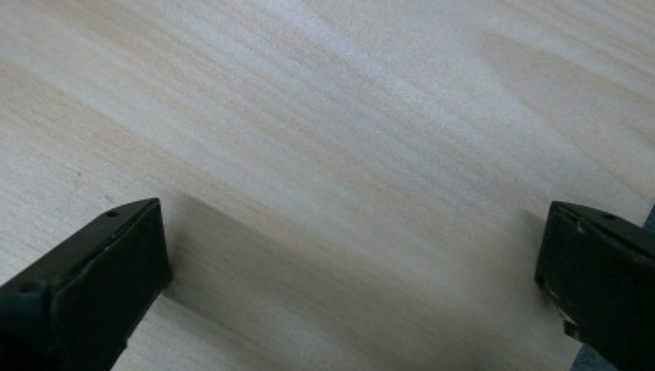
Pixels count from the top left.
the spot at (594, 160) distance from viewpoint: 10.4 cm
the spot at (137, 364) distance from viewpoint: 10.1 cm
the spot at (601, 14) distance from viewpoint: 10.5 cm
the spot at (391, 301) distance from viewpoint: 10.2 cm
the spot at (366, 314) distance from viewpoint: 10.2 cm
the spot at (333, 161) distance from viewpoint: 10.3 cm
